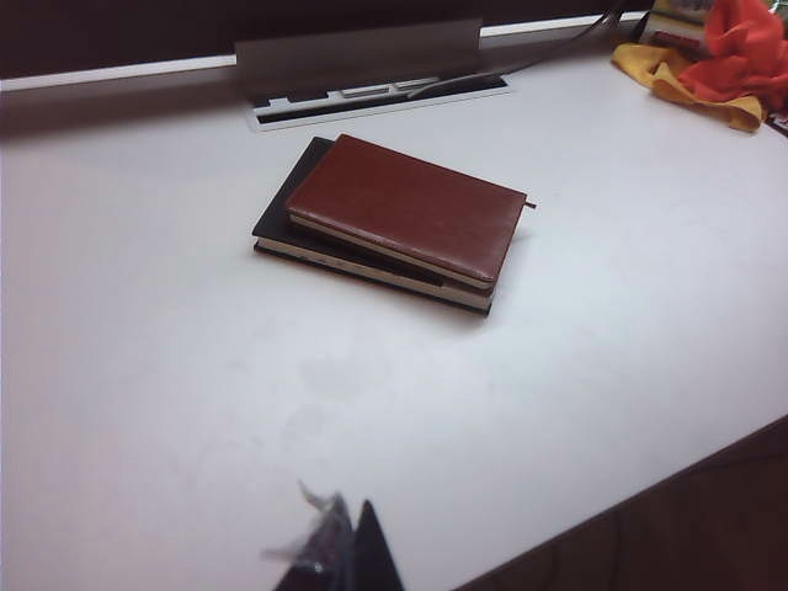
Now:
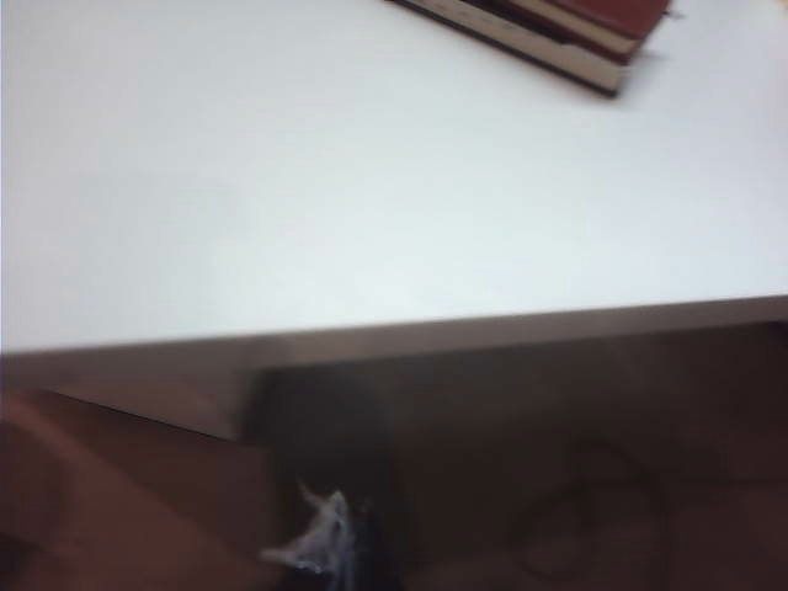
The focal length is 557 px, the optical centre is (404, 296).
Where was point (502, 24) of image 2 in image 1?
[388, 274]
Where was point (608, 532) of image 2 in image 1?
[584, 542]
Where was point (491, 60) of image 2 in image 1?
[385, 307]
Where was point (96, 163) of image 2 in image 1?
[112, 566]
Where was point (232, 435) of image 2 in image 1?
hidden
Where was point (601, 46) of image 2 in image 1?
[466, 284]
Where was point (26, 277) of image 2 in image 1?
out of view
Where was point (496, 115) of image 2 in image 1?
[393, 378]
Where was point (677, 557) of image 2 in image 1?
[646, 550]
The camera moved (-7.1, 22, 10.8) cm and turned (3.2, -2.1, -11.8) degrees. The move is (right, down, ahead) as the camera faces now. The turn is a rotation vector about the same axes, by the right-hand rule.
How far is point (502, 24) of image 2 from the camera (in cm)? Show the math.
Same point in image 1: (388, 274)
Lens distortion: small
Without the rotation = (388, 274) rotated by (-3.2, 2.1, 11.8) degrees = (410, 304)
Parallax in y = 304 - 24 = 280 px
Pixels from centre = 304 - 296 = 8 px
Depth = (focal length × move down - pixels from centre × move ahead) / parallax = (557 × 22 - 8 × 10.8) / 280 = (12254 - 86.4) / 280 = 12167.6 / 280 = 43.5 cm
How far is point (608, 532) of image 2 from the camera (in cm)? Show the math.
Same point in image 1: (584, 542)
Lens distortion: small
Without the rotation = (584, 542) rotated by (-3.2, 2.1, 11.8) degrees = (552, 618)
Parallax in y = 618 - 532 = 86 px
Pixels from centre = 618 - 296 = 322 px
Depth = (focal length × move down - pixels from centre × move ahead) / parallax = (557 × 22 - 322 × 10.8) / 86 = (12254 - 3477.6) / 86 = 8776.4 / 86 = 102.1 cm
